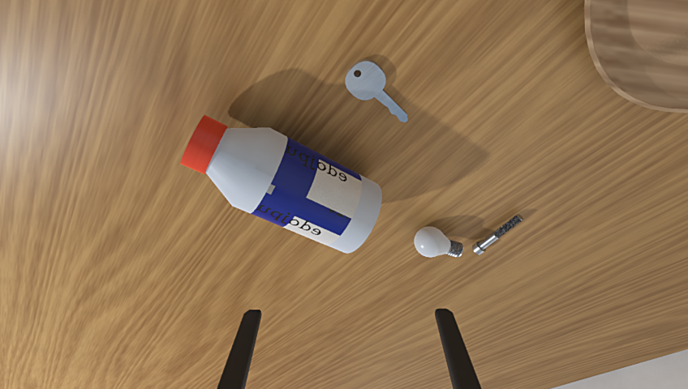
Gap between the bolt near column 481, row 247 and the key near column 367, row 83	4.6 inches
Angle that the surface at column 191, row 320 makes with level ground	0 deg
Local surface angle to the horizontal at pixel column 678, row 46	0 deg
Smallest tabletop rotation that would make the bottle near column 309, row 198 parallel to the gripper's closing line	33 deg
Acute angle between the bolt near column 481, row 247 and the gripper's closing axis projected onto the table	61 deg
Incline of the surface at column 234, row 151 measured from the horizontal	56 deg
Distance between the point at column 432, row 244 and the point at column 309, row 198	4.3 inches
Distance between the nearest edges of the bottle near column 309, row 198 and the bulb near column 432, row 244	2.2 inches
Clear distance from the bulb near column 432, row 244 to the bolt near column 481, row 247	0.6 inches
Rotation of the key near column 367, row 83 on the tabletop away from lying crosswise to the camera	44 deg
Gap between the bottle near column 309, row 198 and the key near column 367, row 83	1.5 inches
